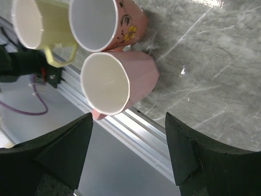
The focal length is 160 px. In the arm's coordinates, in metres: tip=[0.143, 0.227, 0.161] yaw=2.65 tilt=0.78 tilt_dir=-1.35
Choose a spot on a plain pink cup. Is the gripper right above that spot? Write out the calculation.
Plain pink cup: pixel (118, 79)
Spot straight below the gripper: (180, 85)
Gap right in the image ≈ -0.064 m
Gap up in the image ≈ 0.017 m
Image right, in the arm's axes = (cos(yaw), sin(yaw)) = (cos(2.65), sin(2.65)) = (-0.882, 0.472)
Image up, in the arm's axes = (-sin(yaw), cos(yaw)) = (-0.472, -0.882)
Move = gap right * image right + gap up * image up = -0.064 * (-0.882, 0.472) + 0.017 * (-0.472, -0.882) = (0.048, -0.045) m
Target = tip + move = (0.143, 0.227) + (0.048, -0.045) = (0.191, 0.182) m
Distance to move = sqrt(0.048^2 + (-0.045)^2) = 0.066 m
Lined up (within 0.02 m)? 0.066 >= 0.02, so no
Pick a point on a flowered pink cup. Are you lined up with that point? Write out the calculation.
Flowered pink cup: pixel (102, 22)
Spot straight below the gripper: (180, 85)
Gap right in the image ≈ -0.106 m
Gap up in the image ≈ 0.096 m
Image right, in the arm's axes = (cos(yaw), sin(yaw)) = (cos(2.65), sin(2.65)) = (-0.882, 0.472)
Image up, in the arm's axes = (-sin(yaw), cos(yaw)) = (-0.472, -0.882)
Move = gap right * image right + gap up * image up = -0.106 * (-0.882, 0.472) + 0.096 * (-0.472, -0.882) = (0.048, -0.135) m
Target = tip + move = (0.143, 0.227) + (0.048, -0.135) = (0.191, 0.092) m
Distance to move = sqrt(0.048^2 + (-0.135)^2) = 0.143 m
Lined up (within 0.02 m)? 0.143 >= 0.02, so no
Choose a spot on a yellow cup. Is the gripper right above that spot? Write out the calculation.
Yellow cup: pixel (33, 24)
Spot straight below the gripper: (180, 85)
Gap right in the image ≈ -0.235 m
Gap up in the image ≈ 0.100 m
Image right, in the arm's axes = (cos(yaw), sin(yaw)) = (cos(2.65), sin(2.65)) = (-0.882, 0.472)
Image up, in the arm's axes = (-sin(yaw), cos(yaw)) = (-0.472, -0.882)
Move = gap right * image right + gap up * image up = -0.235 * (-0.882, 0.472) + 0.100 * (-0.472, -0.882) = (0.160, -0.199) m
Target = tip + move = (0.143, 0.227) + (0.160, -0.199) = (0.303, 0.028) m
Distance to move = sqrt(0.160^2 + (-0.199)^2) = 0.255 m
Lined up (within 0.02 m)? 0.255 >= 0.02, so no
